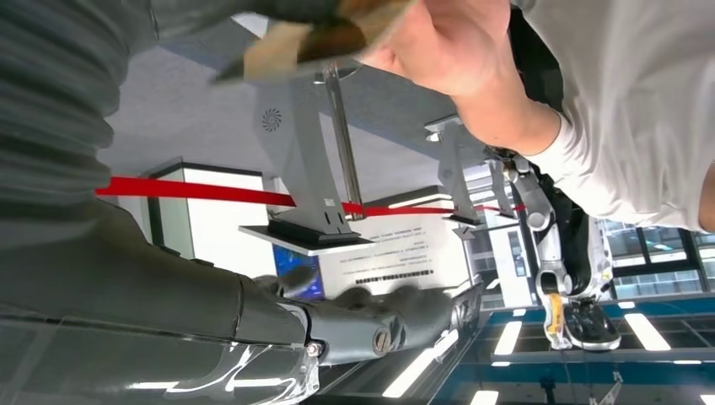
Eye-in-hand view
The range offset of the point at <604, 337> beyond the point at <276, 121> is 0.34 m.
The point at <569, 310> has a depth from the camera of 1.83 m.
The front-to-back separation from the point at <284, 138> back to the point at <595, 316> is 0.43 m.
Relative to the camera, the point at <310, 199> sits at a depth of 1.37 m.
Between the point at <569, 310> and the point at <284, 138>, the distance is 1.63 m.
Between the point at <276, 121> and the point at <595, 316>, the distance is 1.83 m.
